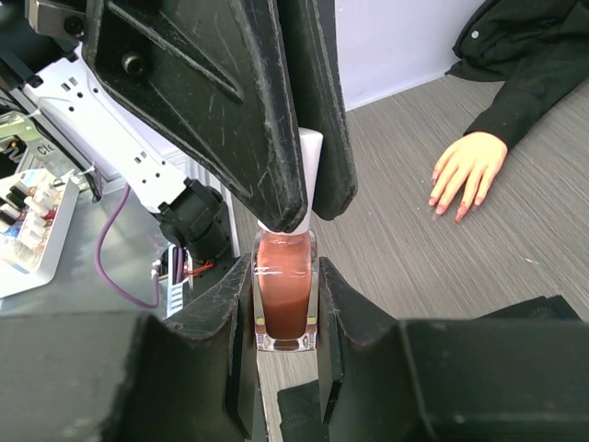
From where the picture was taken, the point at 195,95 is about 0.105 m away.
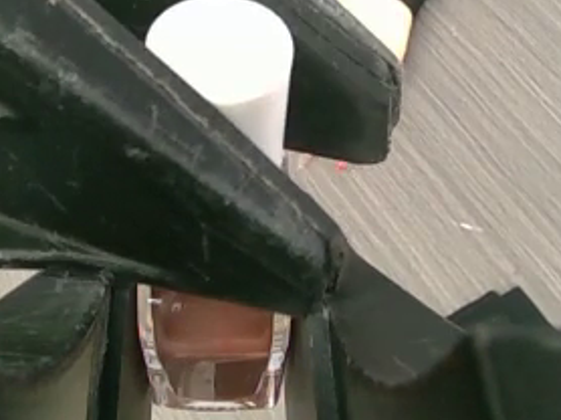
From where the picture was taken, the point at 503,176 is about 0.603 m away.
